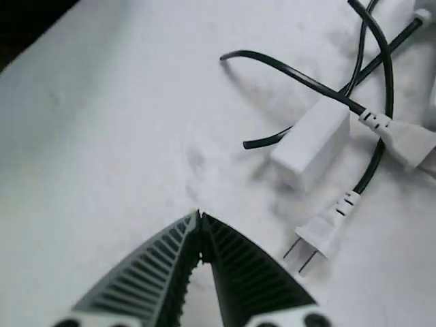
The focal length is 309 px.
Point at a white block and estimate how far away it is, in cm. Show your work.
Pixel: (310, 143)
Edge pixels: (284, 179), (344, 105)
Apparent size = √((344 − 284)² + (179 − 105)²) = 95 px
Physical size ≈ 4.5 cm
Depth = focal length × physical size ÷ apparent size = 309 × 4.5 ÷ 95 = 14.6 cm
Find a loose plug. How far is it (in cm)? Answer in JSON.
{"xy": [322, 233], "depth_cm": 15.0}
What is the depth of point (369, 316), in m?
0.142
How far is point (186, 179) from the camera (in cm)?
19.0
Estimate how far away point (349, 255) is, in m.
0.150
